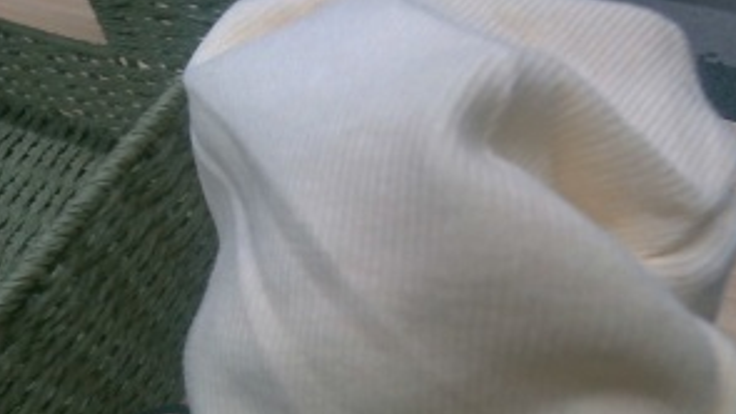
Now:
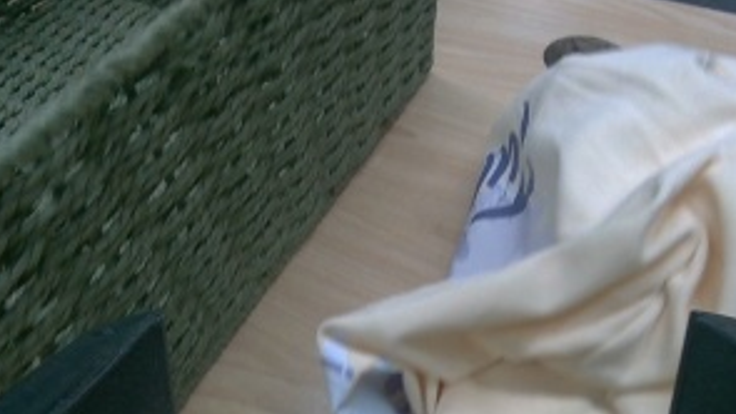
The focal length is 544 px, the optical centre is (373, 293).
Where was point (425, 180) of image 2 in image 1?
hidden
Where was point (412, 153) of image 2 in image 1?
hidden
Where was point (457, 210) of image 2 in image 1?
hidden
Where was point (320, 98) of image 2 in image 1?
[153, 307]
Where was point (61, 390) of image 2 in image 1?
on the gripper
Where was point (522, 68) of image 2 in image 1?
hidden
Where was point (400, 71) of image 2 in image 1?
hidden
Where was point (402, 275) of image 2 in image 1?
out of view
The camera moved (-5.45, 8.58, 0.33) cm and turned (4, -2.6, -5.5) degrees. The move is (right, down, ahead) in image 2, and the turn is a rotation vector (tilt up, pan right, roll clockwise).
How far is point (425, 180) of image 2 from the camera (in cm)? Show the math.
Match in image 1: hidden, so can't triangulate
Depth by eye ≈ 26.3 cm
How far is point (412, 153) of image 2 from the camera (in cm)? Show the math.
Match in image 1: hidden, so can't triangulate
Depth by eye ≈ 27.4 cm
